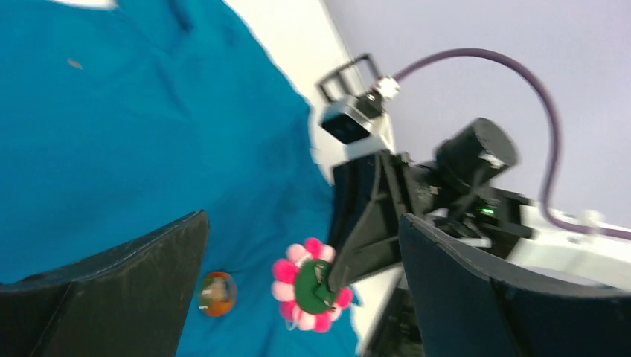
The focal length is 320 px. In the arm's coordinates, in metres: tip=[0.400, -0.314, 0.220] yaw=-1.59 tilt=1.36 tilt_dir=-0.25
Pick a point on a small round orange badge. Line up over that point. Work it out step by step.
Small round orange badge: pixel (217, 295)
Spot straight below the gripper: (145, 258)
Offset right in the picture ≈ 0.074 m
Offset up in the picture ≈ -0.029 m
Picture right, in the arm's axes = (cos(yaw), sin(yaw)) = (cos(-1.59), sin(-1.59)) = (-0.019, -1.000)
Picture up, in the arm's axes = (-sin(yaw), cos(yaw)) = (1.000, -0.019)
Move = offset right · picture right + offset up · picture up = 0.074 · (-0.019, -1.000) + (-0.029) · (1.000, -0.019) = (-0.030, -0.073) m
Goal = tip + move = (0.400, -0.314) + (-0.030, -0.073) = (0.370, -0.387) m
Length of the move = √((-0.030)² + (-0.073)²) = 0.079 m
Lined up before the move (within 0.02 m)? 0.079 ≥ 0.02, so no
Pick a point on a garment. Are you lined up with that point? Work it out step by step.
Garment: pixel (154, 113)
Spot straight below the gripper: (145, 258)
Offset right in the picture ≈ -0.020 m, ignoring height (the point only appears right of the landing spot because of the viewpoint)
Offset up in the picture ≈ 0.135 m
Picture right, in the arm's axes = (cos(yaw), sin(yaw)) = (cos(-1.59), sin(-1.59)) = (-0.019, -1.000)
Picture up, in the arm's axes = (-sin(yaw), cos(yaw)) = (1.000, -0.019)
Move = offset right · picture right + offset up · picture up = -0.020 · (-0.019, -1.000) + 0.135 · (1.000, -0.019) = (0.135, 0.017) m
Goal = tip + move = (0.400, -0.314) + (0.135, 0.017) = (0.535, -0.297) m
Length of the move = √(0.135² + 0.017²) = 0.136 m
Lined up (within 0.02 m)? 0.136 ≥ 0.02, so no
